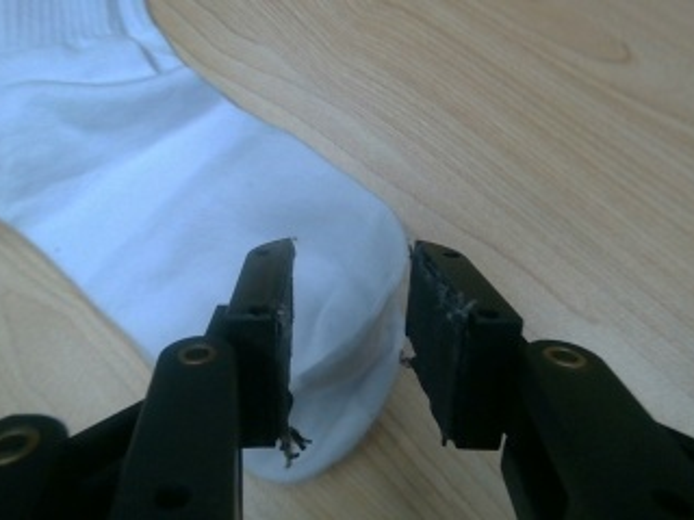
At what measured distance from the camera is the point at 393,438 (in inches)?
5.75

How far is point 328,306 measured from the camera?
146mm

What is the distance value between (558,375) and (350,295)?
0.084 m

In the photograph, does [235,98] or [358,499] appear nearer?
[358,499]

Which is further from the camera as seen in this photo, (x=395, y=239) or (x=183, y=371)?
(x=395, y=239)

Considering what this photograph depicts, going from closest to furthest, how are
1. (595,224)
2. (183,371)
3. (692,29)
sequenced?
(183,371) → (595,224) → (692,29)

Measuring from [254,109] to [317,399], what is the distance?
108 mm

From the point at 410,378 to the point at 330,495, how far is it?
0.138 ft

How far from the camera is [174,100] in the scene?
0.549 ft

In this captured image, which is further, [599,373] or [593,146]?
[593,146]

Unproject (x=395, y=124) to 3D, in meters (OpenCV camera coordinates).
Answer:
(0.017, -0.050, 0.176)

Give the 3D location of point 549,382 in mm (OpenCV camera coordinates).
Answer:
(28, 17, 67)

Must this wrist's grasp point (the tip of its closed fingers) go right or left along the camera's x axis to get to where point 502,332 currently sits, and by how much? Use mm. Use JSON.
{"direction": "right", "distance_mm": 25}

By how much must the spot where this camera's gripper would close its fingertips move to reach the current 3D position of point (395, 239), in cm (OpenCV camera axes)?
(1.7, -1.3, 4.3)

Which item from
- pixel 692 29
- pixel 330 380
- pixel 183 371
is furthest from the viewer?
pixel 692 29

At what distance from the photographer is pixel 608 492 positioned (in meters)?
0.051

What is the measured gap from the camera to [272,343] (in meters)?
0.075

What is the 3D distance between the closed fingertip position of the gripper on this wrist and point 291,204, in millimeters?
57

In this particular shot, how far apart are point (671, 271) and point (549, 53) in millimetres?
92

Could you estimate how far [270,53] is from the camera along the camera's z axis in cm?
18.1

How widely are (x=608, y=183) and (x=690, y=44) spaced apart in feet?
0.234

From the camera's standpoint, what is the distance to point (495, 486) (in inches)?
5.72

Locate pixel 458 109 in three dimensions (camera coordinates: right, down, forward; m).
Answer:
(0.041, -0.056, 0.180)

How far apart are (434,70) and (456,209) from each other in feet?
0.188

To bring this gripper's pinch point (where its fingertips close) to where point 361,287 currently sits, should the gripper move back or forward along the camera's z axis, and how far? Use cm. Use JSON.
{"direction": "forward", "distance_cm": 3.5}

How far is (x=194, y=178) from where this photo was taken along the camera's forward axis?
161 mm

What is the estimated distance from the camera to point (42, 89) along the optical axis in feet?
0.530
